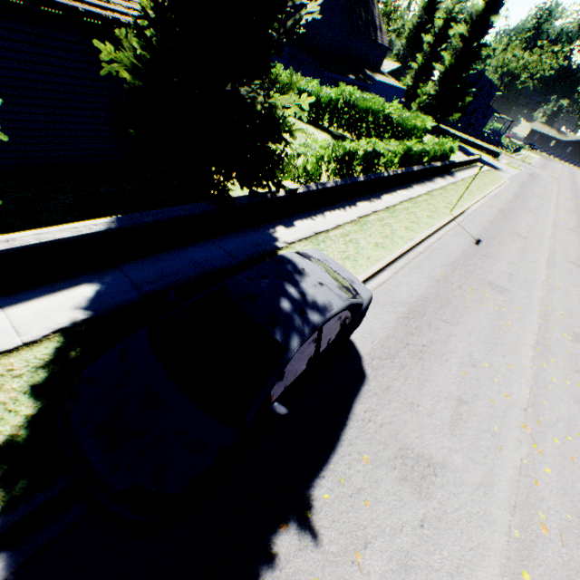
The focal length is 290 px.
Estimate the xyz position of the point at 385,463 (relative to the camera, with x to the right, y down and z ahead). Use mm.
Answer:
(1445, 2623, 4383)

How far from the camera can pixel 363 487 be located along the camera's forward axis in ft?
13.3

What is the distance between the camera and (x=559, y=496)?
4.80m

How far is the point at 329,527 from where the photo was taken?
3.59 metres

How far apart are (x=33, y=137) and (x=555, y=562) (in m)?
12.7

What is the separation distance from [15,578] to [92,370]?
187 cm

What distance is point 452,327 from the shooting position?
295 inches

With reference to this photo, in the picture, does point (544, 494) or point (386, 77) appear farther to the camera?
point (386, 77)

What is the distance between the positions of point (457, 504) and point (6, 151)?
37.2 feet

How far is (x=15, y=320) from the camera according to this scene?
4312 mm

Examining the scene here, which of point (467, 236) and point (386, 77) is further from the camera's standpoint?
point (386, 77)

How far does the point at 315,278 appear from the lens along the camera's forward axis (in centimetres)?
452

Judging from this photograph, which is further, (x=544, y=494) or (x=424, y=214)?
(x=424, y=214)

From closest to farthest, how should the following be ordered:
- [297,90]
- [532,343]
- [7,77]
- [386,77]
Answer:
1. [7,77]
2. [532,343]
3. [297,90]
4. [386,77]

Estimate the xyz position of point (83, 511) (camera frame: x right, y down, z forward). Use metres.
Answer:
(-2.21, 2.37, 3.10)

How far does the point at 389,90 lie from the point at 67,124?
4182 cm

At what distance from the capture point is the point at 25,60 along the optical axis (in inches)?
241

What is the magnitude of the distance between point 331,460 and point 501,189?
2804 centimetres

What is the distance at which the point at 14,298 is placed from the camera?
4.57 m

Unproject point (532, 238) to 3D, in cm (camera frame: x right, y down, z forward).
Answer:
(1309, -277, 1566)

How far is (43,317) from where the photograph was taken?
4469 mm

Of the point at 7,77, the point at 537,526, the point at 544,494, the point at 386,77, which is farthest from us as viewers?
the point at 386,77

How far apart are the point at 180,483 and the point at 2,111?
28.1ft
